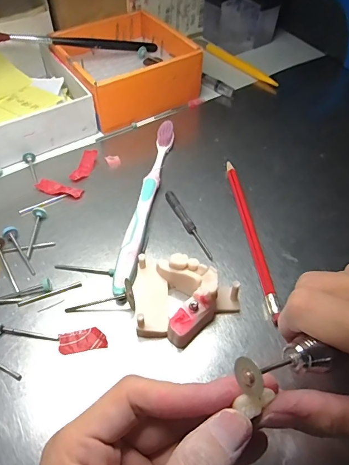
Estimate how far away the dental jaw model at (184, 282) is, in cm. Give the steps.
Opposite edges: (130, 305), (239, 304)
Physical size parallel to the image plane ≈ 6.9 cm
Apparent size = √((239 - 130)² + (305 - 304)²) = 109 px
Focal length ≈ 370 px
Depth = focal length · physical size / apparent size = 370 · 6.9 / 109 = 23.4 cm
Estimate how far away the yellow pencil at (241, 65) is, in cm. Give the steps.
Opposite edges: (205, 45), (278, 86)
Physical size parallel to the image plane ≈ 9.7 cm
Apparent size = √((278 - 205)² + (86 - 45)²) = 84 px
Depth = focal length · physical size / apparent size = 370 · 9.7 / 84 = 42.7 cm
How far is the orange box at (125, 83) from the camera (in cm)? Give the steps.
Opposite edges: (85, 88), (200, 47)
Physical size parallel to the image plane ≈ 12.8 cm
Apparent size = √((200 - 85)² + (88 - 47)²) = 122 px
Depth = focal length · physical size / apparent size = 370 · 12.8 / 122 = 38.8 cm
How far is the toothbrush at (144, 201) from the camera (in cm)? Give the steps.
Opposite edges: (168, 120), (116, 298)
Physical size parallel to the image plane ≈ 14.9 cm
Apparent size = √((168 - 116)² + (298 - 120)²) = 185 px
Depth = focal length · physical size / apparent size = 370 · 14.9 / 185 = 29.8 cm
